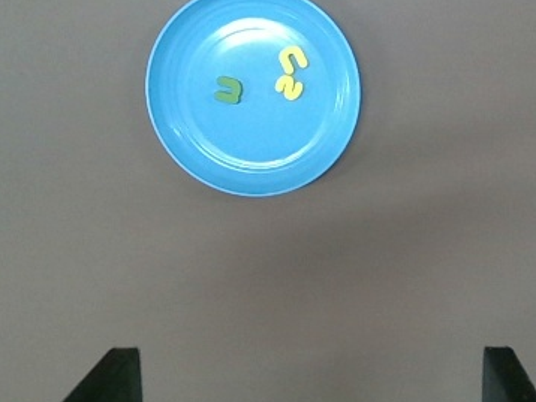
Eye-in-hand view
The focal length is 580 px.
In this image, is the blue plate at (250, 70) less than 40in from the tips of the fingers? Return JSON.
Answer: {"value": true}
